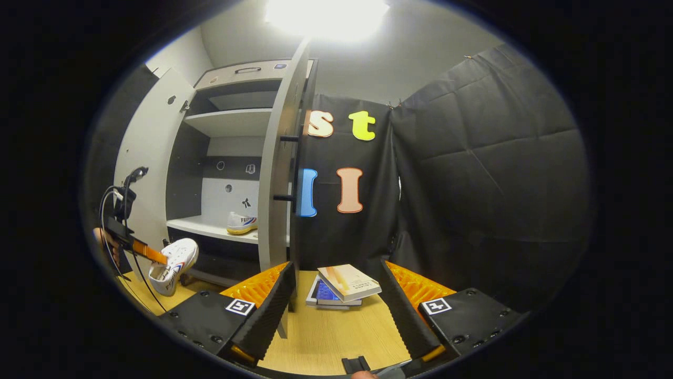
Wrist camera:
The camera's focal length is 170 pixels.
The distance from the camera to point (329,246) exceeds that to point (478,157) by 548mm.
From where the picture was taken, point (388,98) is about 1201mm away.
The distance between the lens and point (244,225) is 467mm.
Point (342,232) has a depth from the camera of 1072mm.
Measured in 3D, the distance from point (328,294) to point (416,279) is 602mm.
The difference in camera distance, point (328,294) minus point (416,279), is 455mm.
